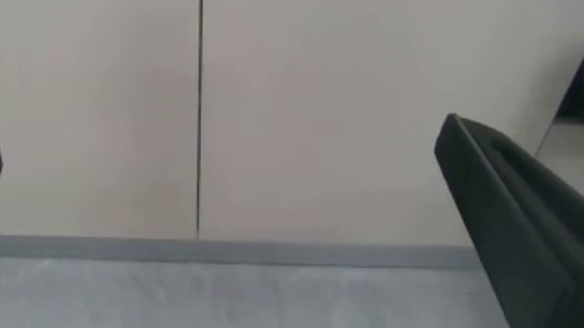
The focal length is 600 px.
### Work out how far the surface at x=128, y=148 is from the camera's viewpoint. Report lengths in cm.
70.6 cm.

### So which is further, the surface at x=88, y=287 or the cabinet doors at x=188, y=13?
The surface at x=88, y=287.

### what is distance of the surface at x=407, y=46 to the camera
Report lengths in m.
0.650 m.

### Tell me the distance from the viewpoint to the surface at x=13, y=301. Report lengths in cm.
86.6 cm.

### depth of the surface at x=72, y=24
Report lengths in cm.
58.5 cm.

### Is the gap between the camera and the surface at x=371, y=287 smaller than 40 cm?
No.

